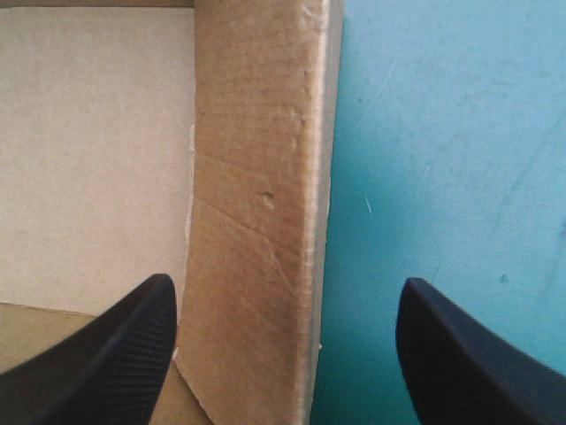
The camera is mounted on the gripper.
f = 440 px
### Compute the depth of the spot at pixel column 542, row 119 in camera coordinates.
The spot at pixel column 542, row 119 sits about 213 millimetres away.

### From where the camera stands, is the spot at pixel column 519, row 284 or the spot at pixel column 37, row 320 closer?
It looks like the spot at pixel column 519, row 284 is nearer.

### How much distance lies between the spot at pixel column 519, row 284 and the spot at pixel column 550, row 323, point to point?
It comes to 25 millimetres.

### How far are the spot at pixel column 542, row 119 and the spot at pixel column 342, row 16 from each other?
It comes to 109 millimetres.

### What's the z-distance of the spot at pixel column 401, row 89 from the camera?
That's 222 millimetres.

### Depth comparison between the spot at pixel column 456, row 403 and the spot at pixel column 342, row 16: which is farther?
The spot at pixel column 342, row 16 is further away.

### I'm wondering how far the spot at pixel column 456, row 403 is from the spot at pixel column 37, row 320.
I get 249 millimetres.

